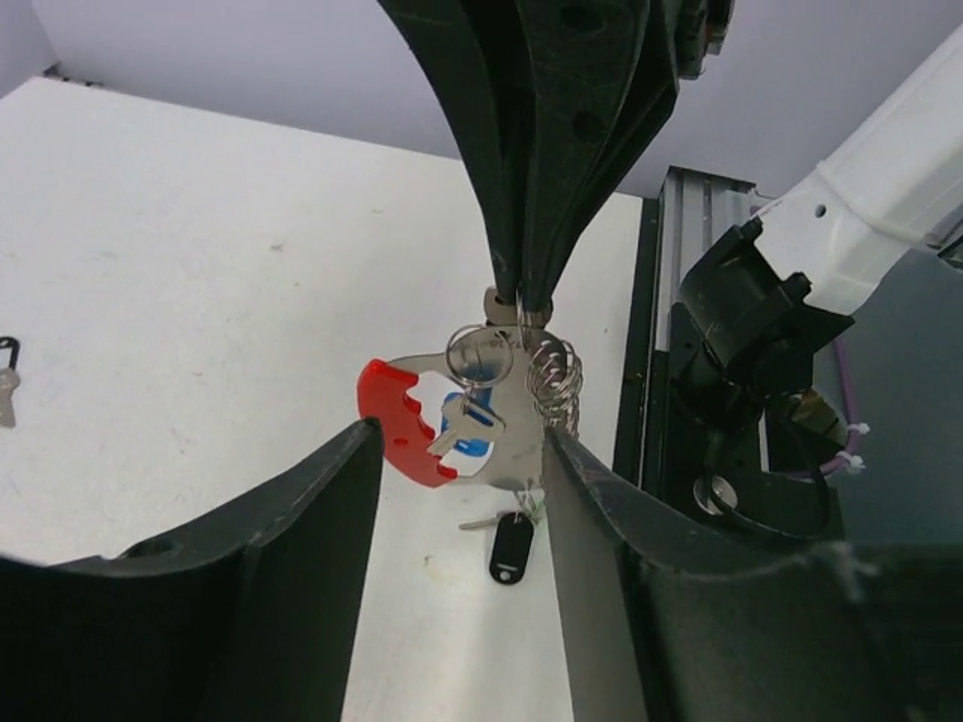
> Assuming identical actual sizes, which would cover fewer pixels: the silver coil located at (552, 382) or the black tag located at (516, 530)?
the black tag
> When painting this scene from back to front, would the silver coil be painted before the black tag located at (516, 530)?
no
